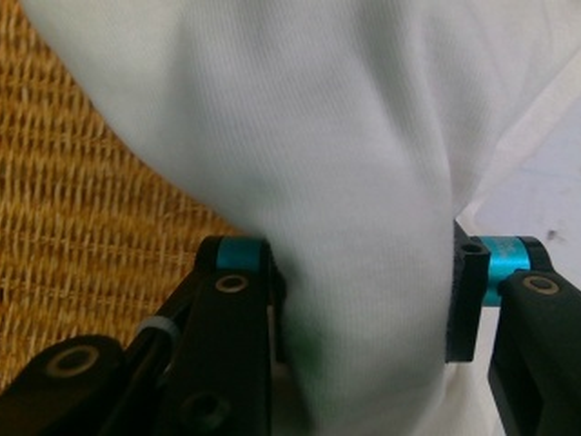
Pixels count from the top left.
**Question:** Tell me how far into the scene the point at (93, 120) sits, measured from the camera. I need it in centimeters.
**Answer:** around 23.4 centimeters

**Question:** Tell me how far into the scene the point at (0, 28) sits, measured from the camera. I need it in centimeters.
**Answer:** around 22.9 centimeters

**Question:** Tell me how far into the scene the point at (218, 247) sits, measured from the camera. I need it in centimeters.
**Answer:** around 9.0 centimeters

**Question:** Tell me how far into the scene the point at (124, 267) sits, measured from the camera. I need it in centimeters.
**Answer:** around 24.3 centimeters

